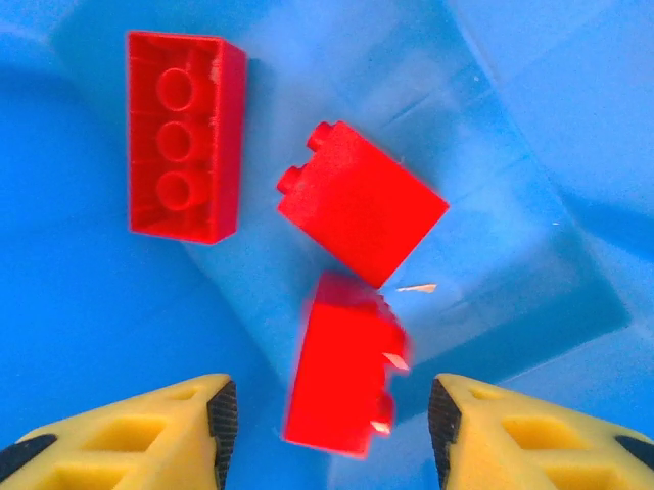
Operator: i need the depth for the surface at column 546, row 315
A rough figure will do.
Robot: Roughly 0.14 m.
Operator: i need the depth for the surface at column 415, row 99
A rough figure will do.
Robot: Roughly 0.13 m.
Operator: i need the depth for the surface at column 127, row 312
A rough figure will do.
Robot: Roughly 0.12 m.
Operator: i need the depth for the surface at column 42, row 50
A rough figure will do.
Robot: Roughly 0.15 m.
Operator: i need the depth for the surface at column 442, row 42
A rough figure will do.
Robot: Roughly 0.13 m.
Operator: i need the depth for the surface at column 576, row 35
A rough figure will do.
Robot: Roughly 0.12 m.
